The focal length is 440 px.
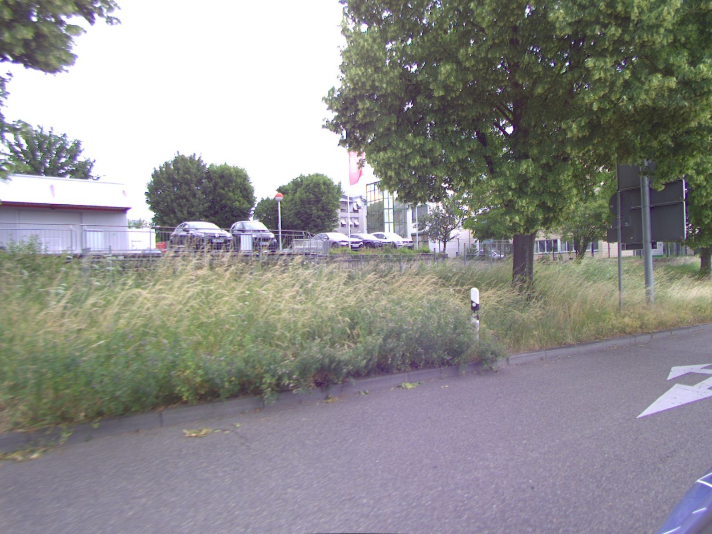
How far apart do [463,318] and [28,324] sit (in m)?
5.43

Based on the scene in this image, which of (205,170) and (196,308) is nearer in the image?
(196,308)

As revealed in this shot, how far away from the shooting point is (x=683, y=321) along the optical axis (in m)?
11.0

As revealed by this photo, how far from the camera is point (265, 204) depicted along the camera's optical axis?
63136mm

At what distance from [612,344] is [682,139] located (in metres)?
4.76

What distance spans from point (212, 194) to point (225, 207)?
4.49 m

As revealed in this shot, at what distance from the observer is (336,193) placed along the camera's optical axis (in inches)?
2110

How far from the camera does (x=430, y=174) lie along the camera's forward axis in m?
9.07

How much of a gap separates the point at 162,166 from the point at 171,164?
1197 millimetres

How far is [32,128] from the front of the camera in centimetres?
677

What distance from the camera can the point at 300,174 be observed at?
55.1 m

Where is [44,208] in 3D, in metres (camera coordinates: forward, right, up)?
(33.23, -23.42, 4.23)

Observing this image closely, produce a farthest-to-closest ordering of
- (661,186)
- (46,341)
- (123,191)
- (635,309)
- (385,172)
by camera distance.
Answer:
1. (123,191)
2. (661,186)
3. (635,309)
4. (385,172)
5. (46,341)

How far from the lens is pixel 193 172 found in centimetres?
5618

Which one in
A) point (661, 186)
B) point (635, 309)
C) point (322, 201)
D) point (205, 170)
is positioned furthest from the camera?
point (205, 170)

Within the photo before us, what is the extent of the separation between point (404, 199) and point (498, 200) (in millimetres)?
1898

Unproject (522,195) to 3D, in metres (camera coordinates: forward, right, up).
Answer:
(8.59, 3.24, 1.34)

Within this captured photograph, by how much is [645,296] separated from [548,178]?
5.97m

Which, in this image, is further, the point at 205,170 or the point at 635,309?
the point at 205,170

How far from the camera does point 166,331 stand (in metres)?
5.06

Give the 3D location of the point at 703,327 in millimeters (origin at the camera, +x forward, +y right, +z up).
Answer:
(11151, 8766, -1464)

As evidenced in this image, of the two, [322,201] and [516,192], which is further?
[322,201]

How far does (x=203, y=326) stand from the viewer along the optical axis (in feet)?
16.4
